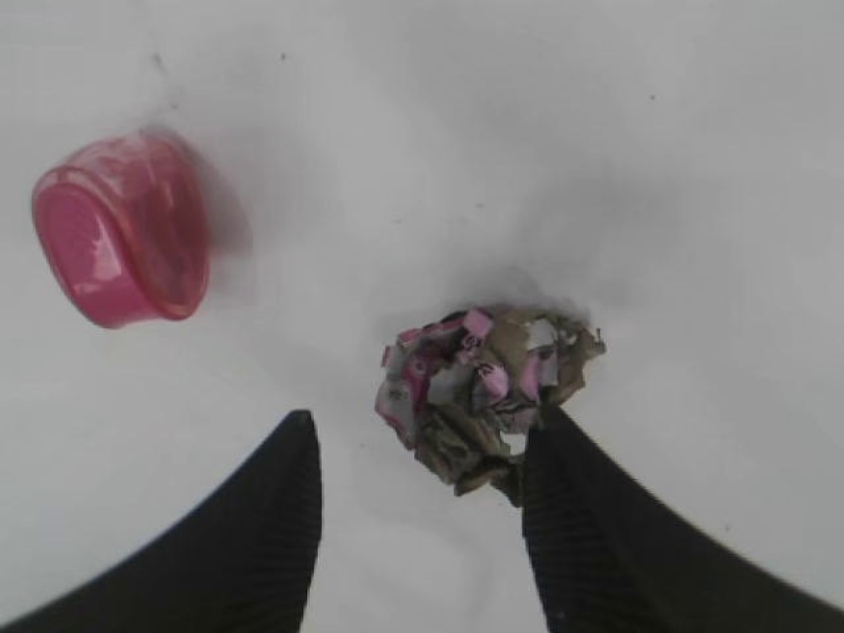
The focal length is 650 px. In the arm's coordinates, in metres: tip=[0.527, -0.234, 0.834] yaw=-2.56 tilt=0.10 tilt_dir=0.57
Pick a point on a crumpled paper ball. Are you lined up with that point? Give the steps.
Crumpled paper ball: pixel (482, 383)
Where the gripper would land: (428, 345)
Gap right in the picture ~ 0.013 m
Gap up in the picture ~ -0.008 m
Picture right, in the arm's axes = (cos(yaw), sin(yaw)) = (cos(-2.56), sin(-2.56)) = (-0.836, -0.549)
Picture up, in the arm's axes = (-sin(yaw), cos(yaw)) = (0.549, -0.836)
Move = gap right * picture right + gap up * picture up = 0.013 * (-0.836, -0.549) + (-0.008) * (0.549, -0.836) = (-0.015, 0.000) m
Goal = tip + move = (0.527, -0.234) + (-0.015, 0.000) = (0.512, -0.234) m
Length of the move = sqrt((-0.015)**2 + 0.000**2) = 0.015 m
Lined up (within 0.02 m)? 0.015 < 0.02, so yes
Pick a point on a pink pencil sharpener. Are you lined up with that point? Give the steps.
Pink pencil sharpener: pixel (123, 243)
Where the gripper would land: (428, 345)
Gap right in the picture ~ -0.059 m
Gap up in the picture ~ 0.029 m
Picture right, in the arm's axes = (cos(yaw), sin(yaw)) = (cos(-2.56), sin(-2.56)) = (-0.836, -0.549)
Picture up, in the arm's axes = (-sin(yaw), cos(yaw)) = (0.549, -0.836)
Move = gap right * picture right + gap up * picture up = -0.059 * (-0.836, -0.549) + 0.029 * (0.549, -0.836) = (0.065, 0.008) m
Goal = tip + move = (0.527, -0.234) + (0.065, 0.008) = (0.592, -0.226) m
Length of the move = sqrt(0.065**2 + 0.008**2) = 0.065 m
Lined up (within 0.02 m)? 0.065 >= 0.02, so no
